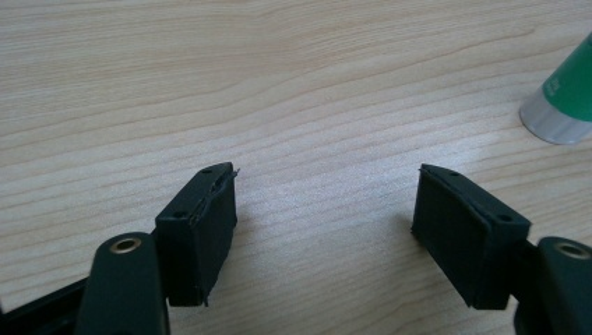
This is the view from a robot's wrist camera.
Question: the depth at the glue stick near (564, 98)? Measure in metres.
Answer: It's 0.112 metres away.

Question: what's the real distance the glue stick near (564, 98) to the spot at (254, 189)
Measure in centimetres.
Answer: About 12.1 centimetres.

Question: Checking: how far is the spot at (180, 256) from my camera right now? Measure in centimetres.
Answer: 6.5 centimetres, roughly.

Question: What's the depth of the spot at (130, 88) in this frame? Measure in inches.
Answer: The spot at (130, 88) sits about 5.5 inches away.

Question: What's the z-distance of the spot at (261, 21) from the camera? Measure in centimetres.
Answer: 16.3 centimetres.

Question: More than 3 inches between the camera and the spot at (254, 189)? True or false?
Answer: True.

